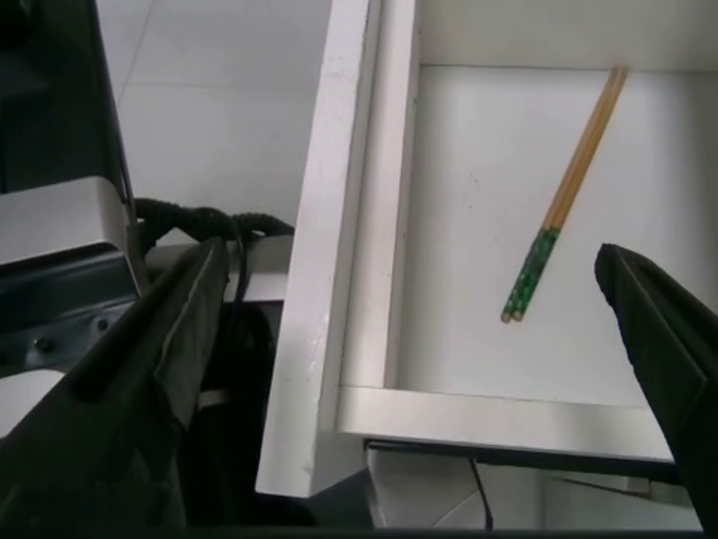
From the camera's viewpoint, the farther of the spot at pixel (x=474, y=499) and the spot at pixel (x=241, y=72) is the spot at pixel (x=241, y=72).
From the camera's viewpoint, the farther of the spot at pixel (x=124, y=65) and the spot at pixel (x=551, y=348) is the spot at pixel (x=124, y=65).
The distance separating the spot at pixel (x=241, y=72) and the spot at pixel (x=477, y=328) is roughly 791 mm.
